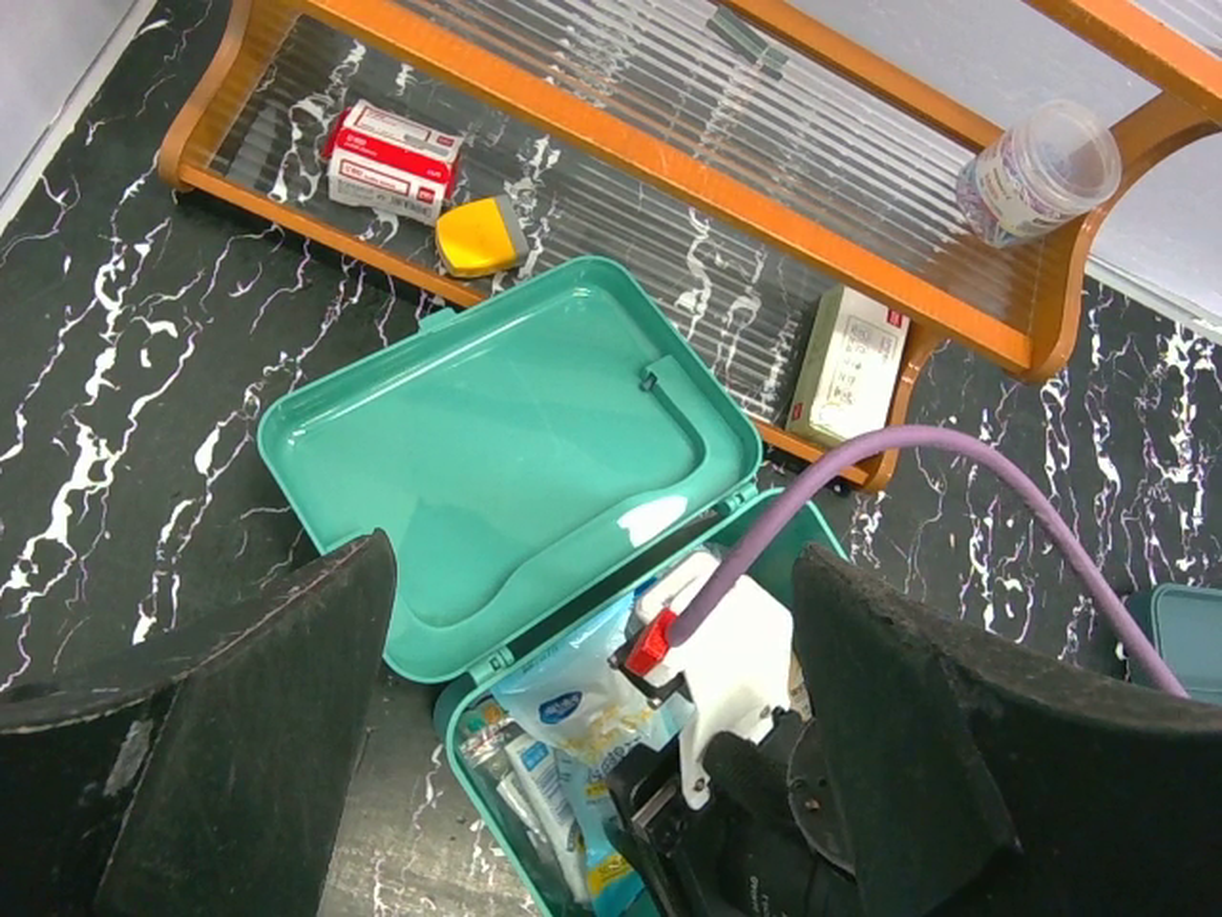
Suppose the red-white box at pixel (392, 157) gets bumped leftward in the photo. Does that move it toward the centre?
no

Seen from the camera, in which direction would pushing the lid sideways first bring it nearer to the plastic cup: left or right?
right

Sliding a ruler held flat across the picture from its bottom edge upward, which of the plastic cup or the lid does the ruler reach first?
the lid

After turning this image 90 degrees to the left, is the white box at pixel (850, 363) in the top or bottom half?
top

If you swept your eyes down from the top edge of the picture, which of the lid or the plastic cup would you come to first?
the plastic cup

Viewing this image upside down (turned, not mirrored), which side of the lid is the plastic cup on, right or left?
left

